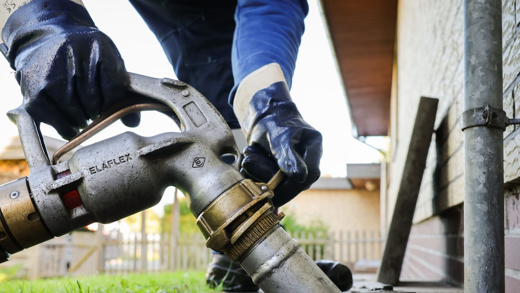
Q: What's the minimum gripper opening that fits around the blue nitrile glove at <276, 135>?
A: 10.5 centimeters
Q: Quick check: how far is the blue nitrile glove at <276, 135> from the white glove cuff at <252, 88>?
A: 11.4 centimeters
